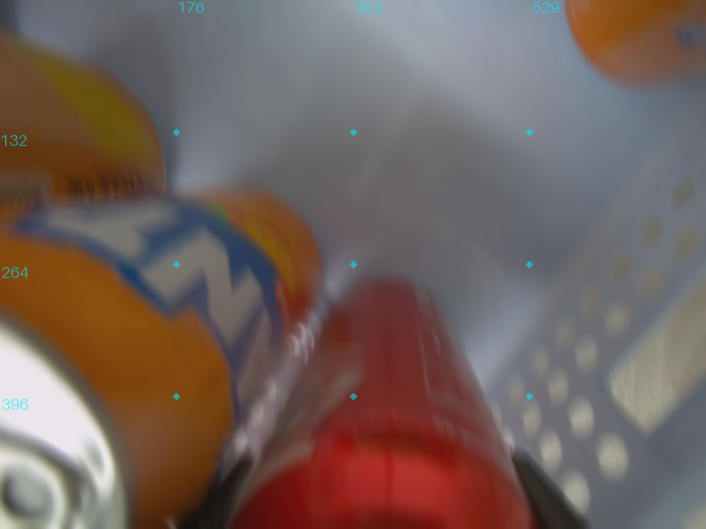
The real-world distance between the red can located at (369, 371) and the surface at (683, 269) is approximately 4 inches.
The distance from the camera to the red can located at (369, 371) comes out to 3 inches.
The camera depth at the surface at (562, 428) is 4 inches.
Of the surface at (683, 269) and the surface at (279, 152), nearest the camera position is the surface at (683, 269).
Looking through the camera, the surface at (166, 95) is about 6 inches away.
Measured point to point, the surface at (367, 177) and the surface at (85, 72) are 4 inches apart.
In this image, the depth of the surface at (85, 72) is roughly 5 inches.
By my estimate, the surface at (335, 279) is 6 inches from the camera.
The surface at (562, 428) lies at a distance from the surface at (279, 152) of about 6 inches.
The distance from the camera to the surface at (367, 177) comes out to 6 inches.
